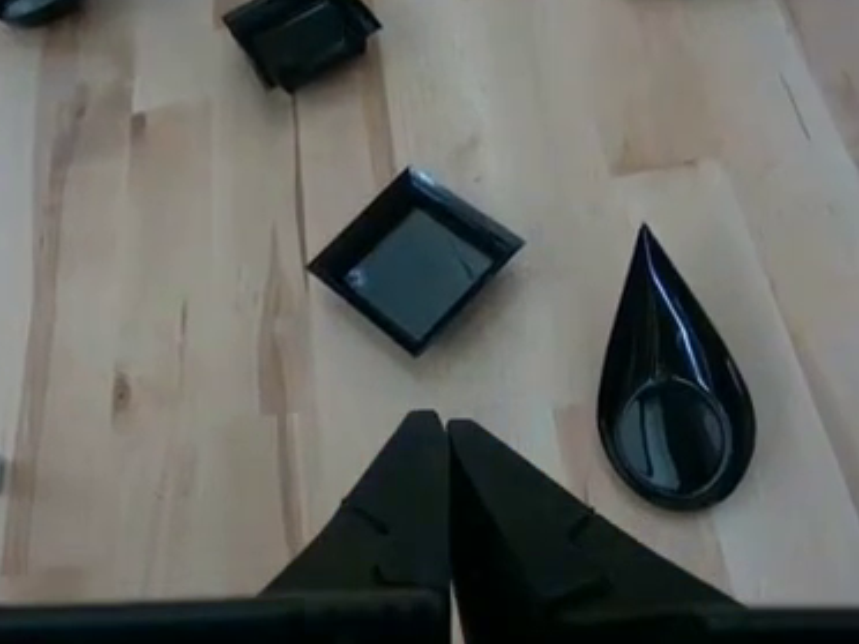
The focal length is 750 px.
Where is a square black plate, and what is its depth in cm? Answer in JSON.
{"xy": [421, 250], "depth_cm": 30.2}
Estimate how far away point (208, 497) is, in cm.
28.3
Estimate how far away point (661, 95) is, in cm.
31.9
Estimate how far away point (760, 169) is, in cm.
29.5
